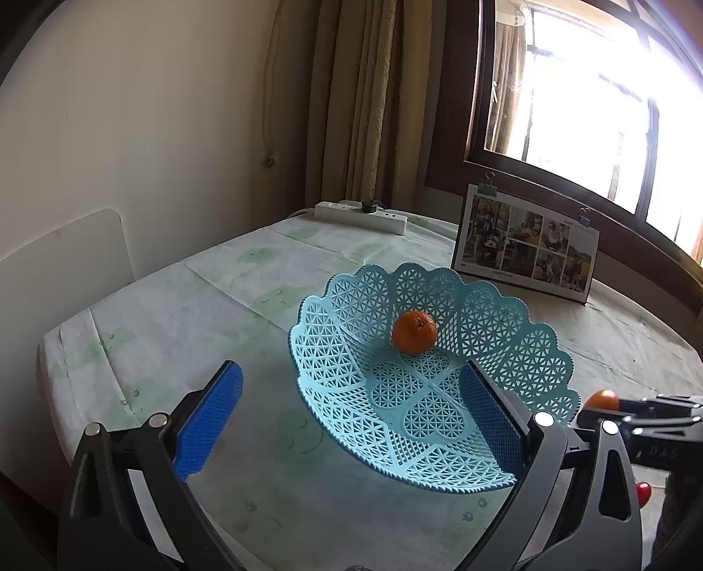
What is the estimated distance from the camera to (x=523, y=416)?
0.065 meters

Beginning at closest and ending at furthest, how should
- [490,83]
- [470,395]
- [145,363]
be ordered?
[470,395], [145,363], [490,83]

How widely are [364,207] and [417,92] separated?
1.519 ft

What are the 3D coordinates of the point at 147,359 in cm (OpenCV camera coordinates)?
(-17.9, 6.4, 18.4)

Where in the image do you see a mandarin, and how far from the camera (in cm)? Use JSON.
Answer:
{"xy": [415, 333], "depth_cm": 21.7}

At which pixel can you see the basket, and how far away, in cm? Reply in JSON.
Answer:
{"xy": [342, 352], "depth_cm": 21.0}

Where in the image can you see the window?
(592, 109)

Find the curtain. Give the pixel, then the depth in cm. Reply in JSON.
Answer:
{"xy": [364, 100], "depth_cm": 65.1}

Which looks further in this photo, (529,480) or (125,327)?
(125,327)

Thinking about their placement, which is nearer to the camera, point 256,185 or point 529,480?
point 529,480

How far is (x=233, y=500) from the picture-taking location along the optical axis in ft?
0.360

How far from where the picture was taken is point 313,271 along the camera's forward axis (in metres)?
0.350

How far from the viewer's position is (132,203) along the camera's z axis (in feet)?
1.446

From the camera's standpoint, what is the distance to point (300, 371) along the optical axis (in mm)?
149

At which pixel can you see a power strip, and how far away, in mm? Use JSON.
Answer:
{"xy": [360, 215], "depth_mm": 518}

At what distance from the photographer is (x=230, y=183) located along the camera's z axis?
2.185 ft

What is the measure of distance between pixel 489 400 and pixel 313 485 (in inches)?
4.55

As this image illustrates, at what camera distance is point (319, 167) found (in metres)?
0.822

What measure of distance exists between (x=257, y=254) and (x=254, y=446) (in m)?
0.288

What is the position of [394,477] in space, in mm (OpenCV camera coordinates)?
(20, 83, 96)

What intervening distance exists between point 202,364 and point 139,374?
62mm

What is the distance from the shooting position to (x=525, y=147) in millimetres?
764
